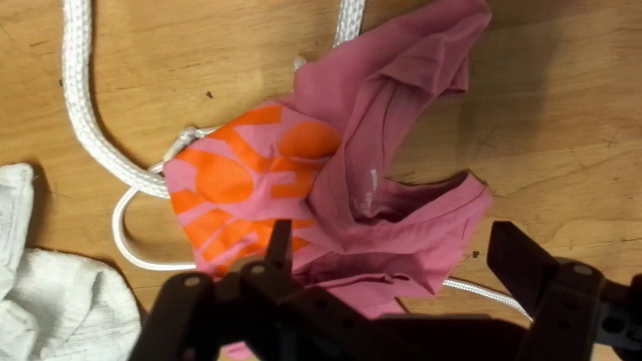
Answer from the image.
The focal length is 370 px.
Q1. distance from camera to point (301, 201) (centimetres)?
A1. ~20.8 centimetres

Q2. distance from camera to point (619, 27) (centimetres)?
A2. ~19.8 centimetres

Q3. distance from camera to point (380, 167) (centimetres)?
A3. ~20.0 centimetres

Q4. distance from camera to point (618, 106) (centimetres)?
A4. ~21.5 centimetres

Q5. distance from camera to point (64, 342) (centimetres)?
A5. ~28.7 centimetres

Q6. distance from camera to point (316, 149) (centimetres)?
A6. ~20.4 centimetres

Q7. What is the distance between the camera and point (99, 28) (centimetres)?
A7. ~21.5 centimetres

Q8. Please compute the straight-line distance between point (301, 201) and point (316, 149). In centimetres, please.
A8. ~3.0 centimetres

